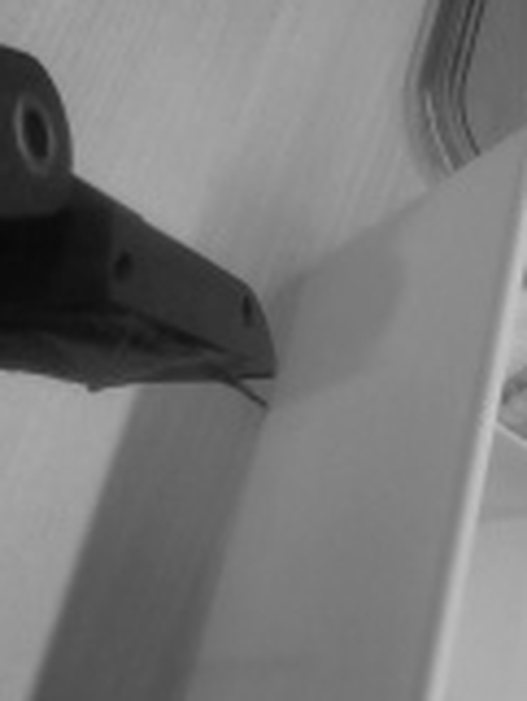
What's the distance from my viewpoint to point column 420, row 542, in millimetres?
146
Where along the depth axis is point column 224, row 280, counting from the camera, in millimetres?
93
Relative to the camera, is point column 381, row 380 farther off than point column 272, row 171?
No
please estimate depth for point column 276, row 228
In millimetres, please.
232
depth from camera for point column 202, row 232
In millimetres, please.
219
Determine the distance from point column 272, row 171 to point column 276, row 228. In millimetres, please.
14
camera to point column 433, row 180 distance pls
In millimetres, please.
270
